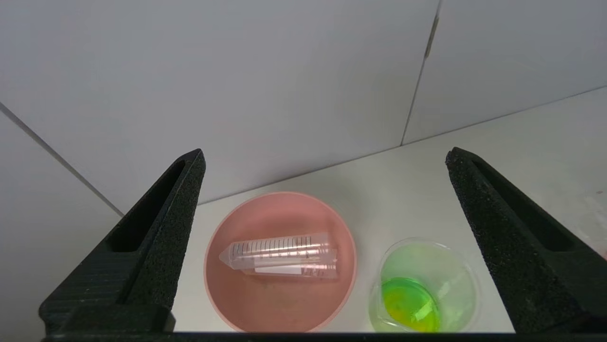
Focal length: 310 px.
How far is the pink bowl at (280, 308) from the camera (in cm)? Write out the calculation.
Physical span ≈ 14.8 cm
Edges: (205, 261), (356, 261)
Span in the image = 356 − 205 = 151 px
Depth = focal length × physical span / span in the image = 310 × 14.8 / 151 = 30.4 cm
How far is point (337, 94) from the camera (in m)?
0.349
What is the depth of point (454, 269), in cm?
27.9
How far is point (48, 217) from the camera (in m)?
0.353
